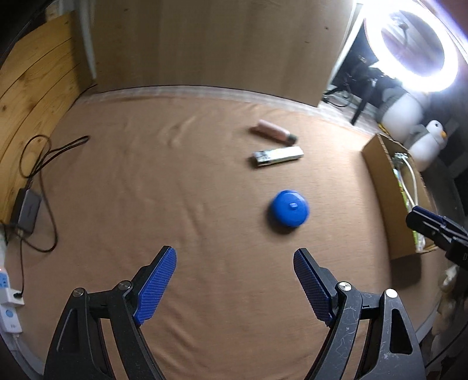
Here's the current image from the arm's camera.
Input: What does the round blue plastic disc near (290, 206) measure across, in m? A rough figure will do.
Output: Roughly 0.05 m
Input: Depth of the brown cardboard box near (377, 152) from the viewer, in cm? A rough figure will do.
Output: Roughly 28 cm
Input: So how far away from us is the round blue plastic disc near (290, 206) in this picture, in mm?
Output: Roughly 220 mm
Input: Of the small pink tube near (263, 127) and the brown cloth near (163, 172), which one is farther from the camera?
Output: The small pink tube
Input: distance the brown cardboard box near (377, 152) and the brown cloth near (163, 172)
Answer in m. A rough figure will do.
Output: Roughly 0.40 m
